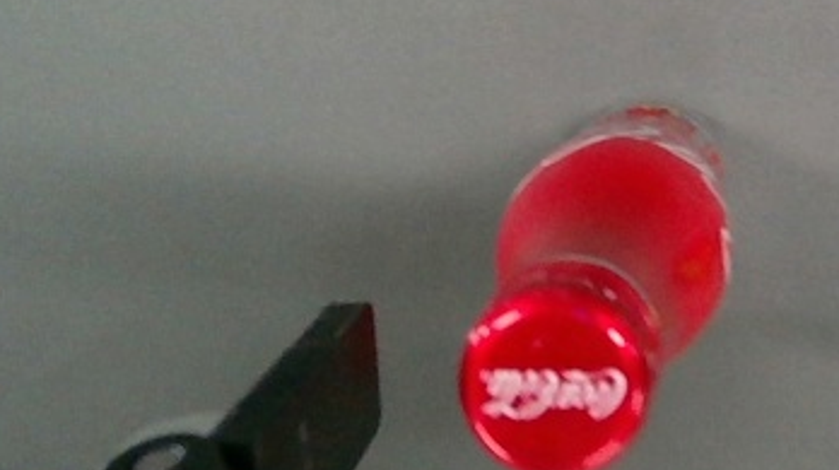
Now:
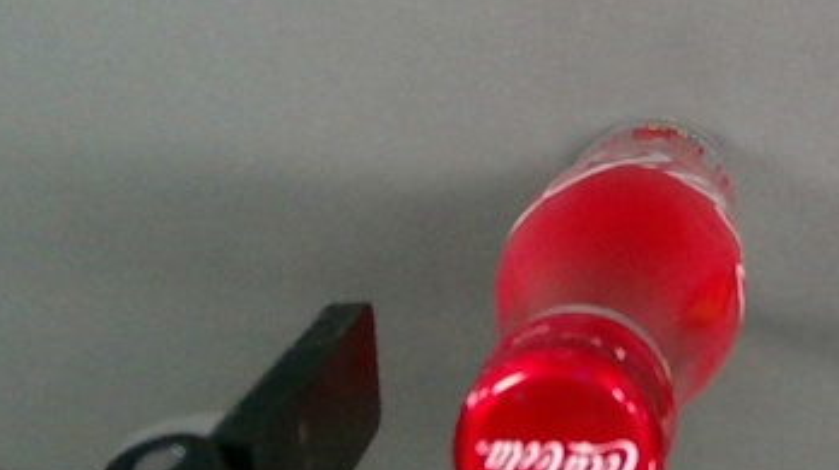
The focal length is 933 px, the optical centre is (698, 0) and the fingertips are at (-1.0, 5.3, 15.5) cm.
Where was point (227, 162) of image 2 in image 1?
[234, 150]
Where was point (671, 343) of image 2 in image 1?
[659, 293]
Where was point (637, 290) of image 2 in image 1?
[628, 244]
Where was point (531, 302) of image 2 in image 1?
[529, 254]
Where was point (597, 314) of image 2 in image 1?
[590, 263]
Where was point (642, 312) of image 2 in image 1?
[632, 263]
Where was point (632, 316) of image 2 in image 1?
[623, 266]
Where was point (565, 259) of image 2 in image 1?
[561, 216]
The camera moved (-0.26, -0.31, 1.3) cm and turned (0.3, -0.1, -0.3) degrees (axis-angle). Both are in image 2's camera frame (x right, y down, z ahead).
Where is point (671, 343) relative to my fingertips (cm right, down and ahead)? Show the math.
Same point in image 1: (659, 293)
Lens distortion: small
Without the rotation = (659, 293) rotated by (-0.3, 0.1, 0.3) degrees = (659, 298)
Disparity in y = 298 - 343 = -45 px
Pixels from centre = 298 - 0 = 298 px
Depth = (focal length · move down - pixels from centre · move ahead) / disparity = (933 · (-0.31) - 298 · 1.3) / (-45) = (-289.23 - 387.4) / (-45) = -676.63 / (-45) = 15.0 cm
Right of the camera = (x - centre x) · depth / focal length = (671 - 698) · 15.0 / 933 = -0.4 cm
Down from the camera = (y - centre y) · depth / focal length = (343 - 0) · 15.0 / 933 = 5.5 cm
Offset = (right, down, depth) - fingertips = (-0.4, 5.5, 15.0) - (-1.0, 5.3, 15.5) = (0.6, 0.2, -0.5) cm
Would the fingertips close on that exact spot? yes
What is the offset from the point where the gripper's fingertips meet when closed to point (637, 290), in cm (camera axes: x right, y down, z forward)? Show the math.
Same point in image 1: (628, 244)
Lens distortion: small
Without the rotation = (628, 244) rotated by (-0.3, 0.1, 0.3) degrees = (628, 249)
Disparity in y = 249 - 290 = -41 px
Pixels from centre = 249 - 0 = 249 px
Depth = (focal length · move down - pixels from centre · move ahead) / disparity = (933 · (-0.31) - 249 · 1.3) / (-41) = (-289.23 - 323.7) / (-41) = -612.93 / (-41) = 14.9 cm
Right of the camera = (x - centre x) · depth / focal length = (637 - 698) · 14.9 / 933 = -1.0 cm
Down from the camera = (y - centre y) · depth / focal length = (290 - 0) · 14.9 / 933 = 4.6 cm
Offset = (right, down, depth) - fingertips = (-1.0, 4.6, 14.9) - (-1.0, 5.3, 15.5) = (0.0, -0.7, -0.6) cm
Would the fingertips close on that exact spot? yes
